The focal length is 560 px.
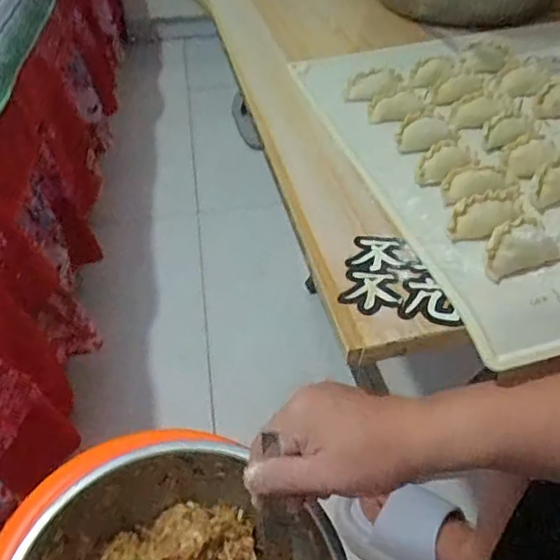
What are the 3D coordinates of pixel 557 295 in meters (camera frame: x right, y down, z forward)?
(0.168, 0.009, 0.342)

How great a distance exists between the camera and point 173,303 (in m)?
1.384

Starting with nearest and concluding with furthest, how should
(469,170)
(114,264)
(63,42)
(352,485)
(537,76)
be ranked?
1. (352,485)
2. (469,170)
3. (537,76)
4. (63,42)
5. (114,264)

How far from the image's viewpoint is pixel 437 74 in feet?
1.800

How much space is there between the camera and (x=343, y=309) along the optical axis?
33.6 centimetres

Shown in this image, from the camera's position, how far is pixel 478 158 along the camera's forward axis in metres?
0.440

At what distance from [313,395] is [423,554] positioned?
47.8 cm

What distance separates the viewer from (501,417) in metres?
0.306

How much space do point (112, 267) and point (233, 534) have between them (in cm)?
99.1

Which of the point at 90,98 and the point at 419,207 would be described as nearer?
the point at 419,207

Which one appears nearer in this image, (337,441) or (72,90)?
(337,441)

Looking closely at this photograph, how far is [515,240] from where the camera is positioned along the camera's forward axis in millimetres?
355

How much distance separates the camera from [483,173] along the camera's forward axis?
1.331 feet

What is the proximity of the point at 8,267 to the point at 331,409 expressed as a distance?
1.781ft

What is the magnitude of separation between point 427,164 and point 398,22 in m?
0.348

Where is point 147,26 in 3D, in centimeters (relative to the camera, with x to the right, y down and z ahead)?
(-42.7, -81.2, 180.6)

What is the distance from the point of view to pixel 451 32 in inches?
25.22

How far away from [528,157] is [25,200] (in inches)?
26.25

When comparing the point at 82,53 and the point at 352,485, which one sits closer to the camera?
the point at 352,485

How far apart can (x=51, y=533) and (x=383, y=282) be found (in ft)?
0.991

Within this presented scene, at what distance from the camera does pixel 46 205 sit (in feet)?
2.789

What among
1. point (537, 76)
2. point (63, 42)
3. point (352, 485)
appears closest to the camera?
point (352, 485)

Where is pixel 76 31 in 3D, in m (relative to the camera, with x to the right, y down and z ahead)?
(-0.426, -0.521, 1.180)
